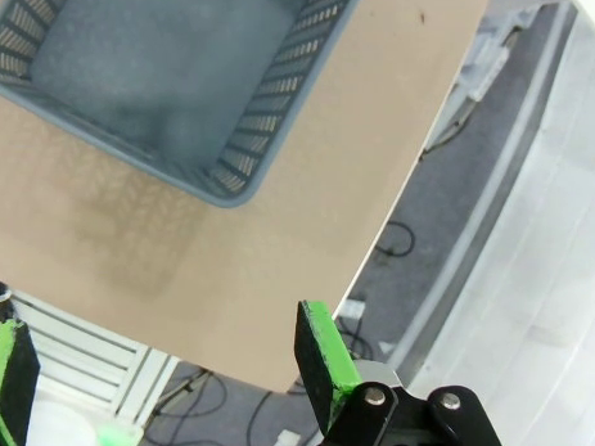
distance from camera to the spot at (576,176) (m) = 1.4
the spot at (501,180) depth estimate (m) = 1.5
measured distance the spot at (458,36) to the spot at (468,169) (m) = 1.2
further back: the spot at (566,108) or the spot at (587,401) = spot at (566,108)
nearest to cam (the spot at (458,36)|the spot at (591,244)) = spot at (458,36)
